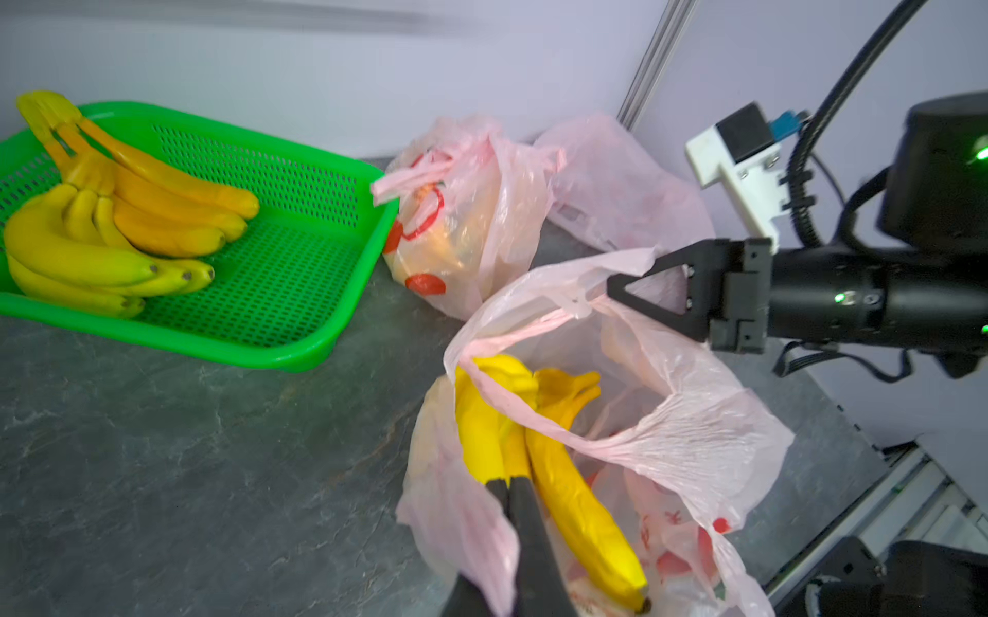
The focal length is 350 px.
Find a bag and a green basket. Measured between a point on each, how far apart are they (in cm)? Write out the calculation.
Bag: at (468, 181), depth ≈ 40.4 cm
Green basket: at (269, 318), depth ≈ 39.6 cm
Difference across the image ≈ 27.2 cm
Depth difference = 40.4 - 39.6 = 0.8 cm
Straight-line distance = √(difference across the image² + depth difference²) = √(27.2² + 0.8²) = 27.2 cm
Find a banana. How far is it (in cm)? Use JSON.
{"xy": [101, 303], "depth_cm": 31.4}
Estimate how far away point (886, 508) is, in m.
0.429
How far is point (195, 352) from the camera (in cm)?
27.3
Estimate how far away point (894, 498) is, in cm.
44.2
